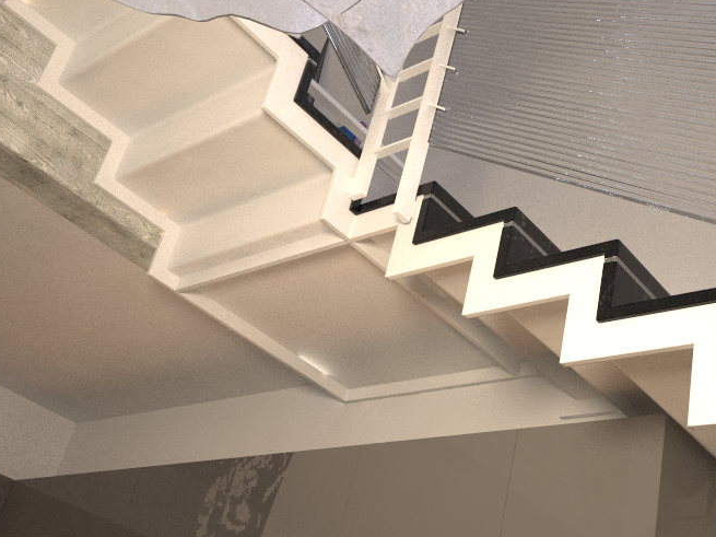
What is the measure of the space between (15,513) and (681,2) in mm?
3575

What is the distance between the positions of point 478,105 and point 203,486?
178cm

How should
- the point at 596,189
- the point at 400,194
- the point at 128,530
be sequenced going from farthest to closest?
the point at 128,530
the point at 400,194
the point at 596,189

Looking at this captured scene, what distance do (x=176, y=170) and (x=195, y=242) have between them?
0.92ft

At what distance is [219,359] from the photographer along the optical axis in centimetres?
402

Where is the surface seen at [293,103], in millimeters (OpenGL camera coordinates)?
(-176, 452, -2687)

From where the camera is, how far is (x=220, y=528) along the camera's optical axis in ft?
10.9

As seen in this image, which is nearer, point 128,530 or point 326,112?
point 128,530

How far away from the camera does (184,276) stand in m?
3.30

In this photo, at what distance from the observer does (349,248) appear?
9.49ft

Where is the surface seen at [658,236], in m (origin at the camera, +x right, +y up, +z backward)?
(1.00, 0.10, -3.18)

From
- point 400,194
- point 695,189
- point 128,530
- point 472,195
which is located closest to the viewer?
point 695,189

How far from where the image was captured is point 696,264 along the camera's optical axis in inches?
119

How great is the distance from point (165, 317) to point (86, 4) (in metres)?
1.25

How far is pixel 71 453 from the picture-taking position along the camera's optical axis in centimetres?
509

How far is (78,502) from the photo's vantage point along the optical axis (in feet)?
13.3

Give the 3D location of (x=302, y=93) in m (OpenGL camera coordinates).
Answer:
(-0.15, 0.48, -2.71)

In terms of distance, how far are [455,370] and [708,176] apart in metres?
1.66

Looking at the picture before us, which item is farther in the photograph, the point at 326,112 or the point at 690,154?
the point at 326,112

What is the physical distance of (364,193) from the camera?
8.96 feet

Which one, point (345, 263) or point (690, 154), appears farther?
point (345, 263)

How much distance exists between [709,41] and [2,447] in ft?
13.3

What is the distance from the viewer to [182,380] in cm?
432
